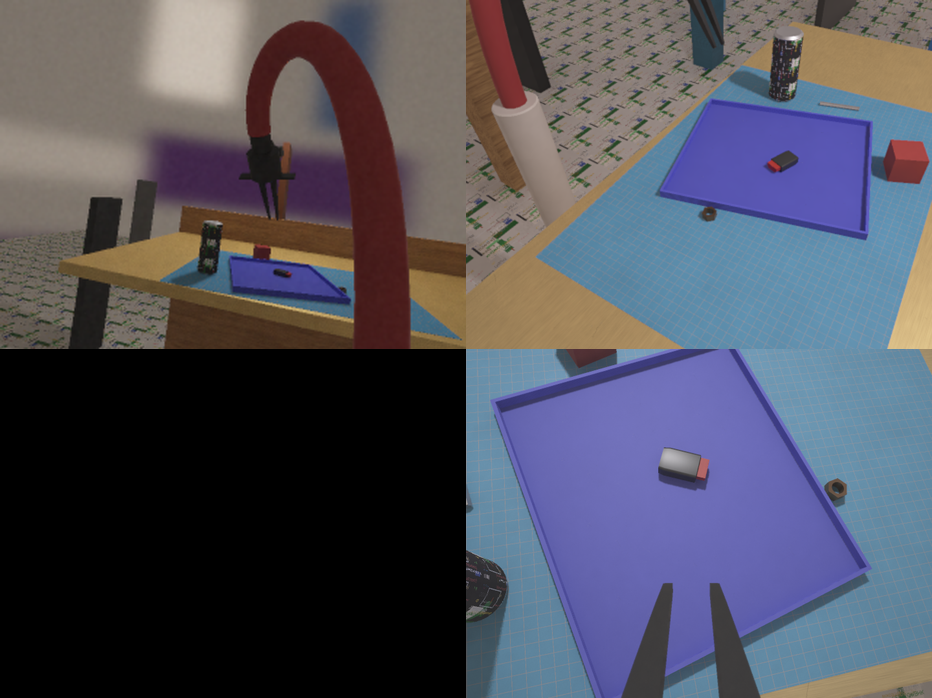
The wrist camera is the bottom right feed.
### depth from camera for the plug at (683, 464)
[inches]
12.9

### Please report the distance between the lens and the nut at (839, 486). [inches]
13.9

### Estimate how far from the lens the tray at (667, 522) is. [inches]
12.6

### How far is the spot at pixel (780, 469) from where the picture was taken? [inches]
13.9

### Distance of the spot at pixel (843, 409) from camera < 29 inches? Write 1 for yes and 0 for no.
1

### Let me know the depth of the spot at pixel (883, 482). [inches]
14.4

### Give the depth of the spot at pixel (763, 541) relative to the camera. [inches]
12.8

